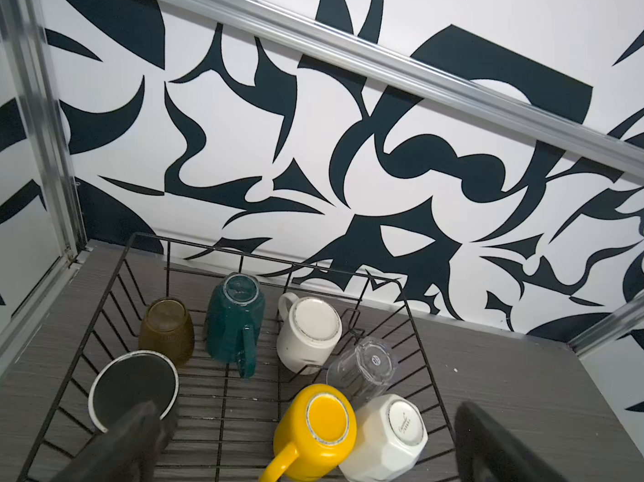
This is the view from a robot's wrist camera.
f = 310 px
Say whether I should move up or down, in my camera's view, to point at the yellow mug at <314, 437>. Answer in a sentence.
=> To point right at the yellow mug at <314, 437>, the image-frame shift for the gripper is down.
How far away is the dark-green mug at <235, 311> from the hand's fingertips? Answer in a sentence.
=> The dark-green mug at <235, 311> sits 30.5 cm from the gripper's fingertips.
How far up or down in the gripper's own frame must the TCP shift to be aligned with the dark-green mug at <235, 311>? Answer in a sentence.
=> In the end effector's frame, the vertical correction needed to align with the dark-green mug at <235, 311> is 15.3 cm down.
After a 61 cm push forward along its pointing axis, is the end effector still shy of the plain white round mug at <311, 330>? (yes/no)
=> no
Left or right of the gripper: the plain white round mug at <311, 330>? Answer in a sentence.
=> Aligning the TCP with the plain white round mug at <311, 330> requires a shift to the right.
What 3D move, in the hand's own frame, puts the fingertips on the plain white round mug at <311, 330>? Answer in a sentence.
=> In the gripper's frame, the offset from the fingertips to the plain white round mug at <311, 330> is 1.6 cm to the right, 20.3 cm down and 27.4 cm forward.
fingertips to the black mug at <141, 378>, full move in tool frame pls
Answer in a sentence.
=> The TCP reaches the black mug at <141, 378> after a tool-frame translation of 16.4 cm to the left, 16.6 cm down and 16.3 cm forward.
